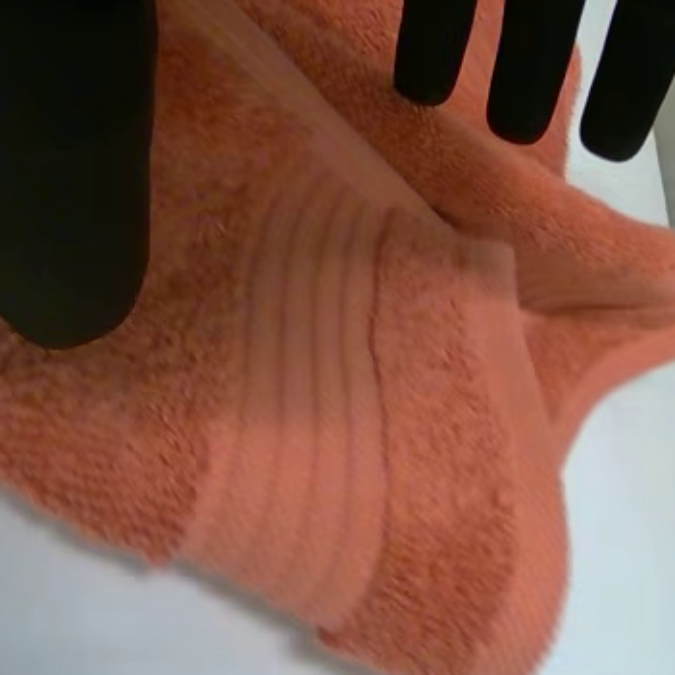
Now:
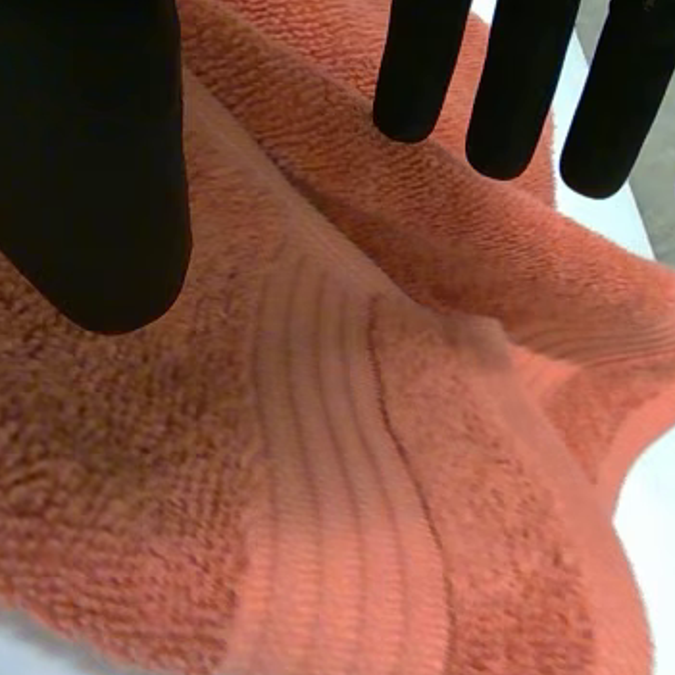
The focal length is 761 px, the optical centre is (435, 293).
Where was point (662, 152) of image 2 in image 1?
out of view
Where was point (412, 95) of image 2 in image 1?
moved
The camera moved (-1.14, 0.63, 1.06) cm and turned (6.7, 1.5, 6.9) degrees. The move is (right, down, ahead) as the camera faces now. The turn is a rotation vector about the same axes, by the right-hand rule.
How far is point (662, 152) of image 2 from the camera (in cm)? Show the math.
In image 1: out of view, so can't triangulate
Depth by eye ≈ 56.8 cm
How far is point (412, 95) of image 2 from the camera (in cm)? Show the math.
In image 1: it moved, so can't triangulate
Depth by eye ≈ 15.3 cm
